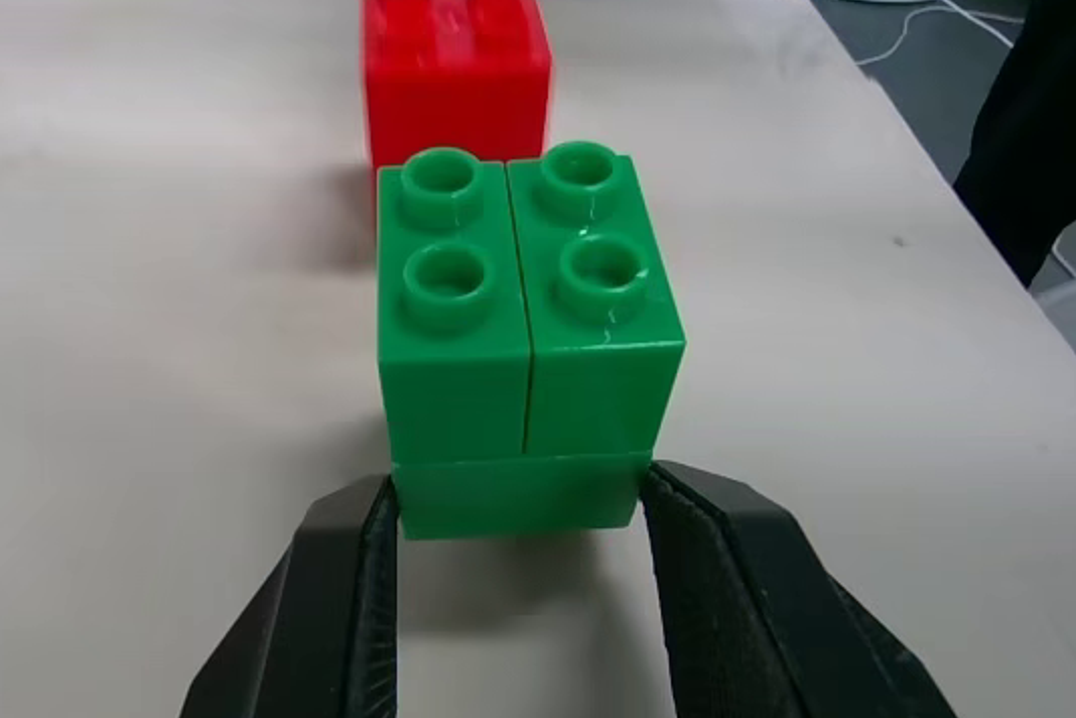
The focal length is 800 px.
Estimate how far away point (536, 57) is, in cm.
12.7
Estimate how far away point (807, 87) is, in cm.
18.9
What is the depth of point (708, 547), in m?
0.09
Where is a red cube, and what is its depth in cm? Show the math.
Location: (458, 71)
Endpoints: (362, 71), (551, 57)
Size in the image = √((551 - 362)² + (71 - 57)²) = 190 px
True size ≈ 3.0 cm
Distance = focal length × true size / size in the image = 800 × 3.0 / 190 = 12.6 cm
